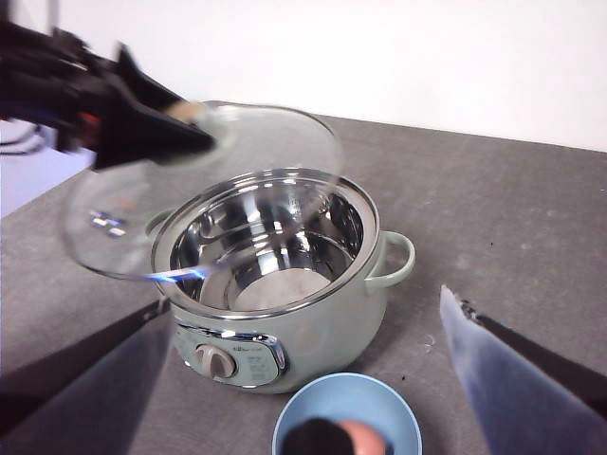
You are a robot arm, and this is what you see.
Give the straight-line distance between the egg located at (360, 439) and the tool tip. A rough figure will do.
about 30 centimeters
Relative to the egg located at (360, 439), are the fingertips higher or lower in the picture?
higher
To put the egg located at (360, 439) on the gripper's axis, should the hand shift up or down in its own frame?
down
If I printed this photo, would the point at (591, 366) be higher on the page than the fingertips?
no
